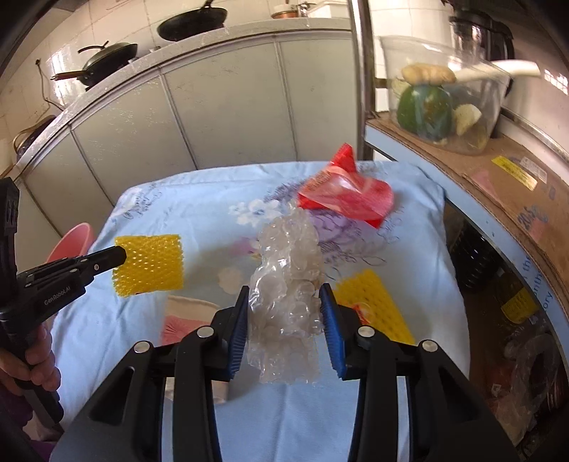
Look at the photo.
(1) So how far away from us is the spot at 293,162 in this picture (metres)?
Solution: 0.293
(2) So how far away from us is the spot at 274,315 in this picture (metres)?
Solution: 0.102
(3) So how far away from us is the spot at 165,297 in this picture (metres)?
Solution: 0.198
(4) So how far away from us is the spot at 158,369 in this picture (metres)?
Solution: 0.059
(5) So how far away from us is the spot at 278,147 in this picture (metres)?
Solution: 0.815
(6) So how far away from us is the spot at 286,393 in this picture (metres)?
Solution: 0.126
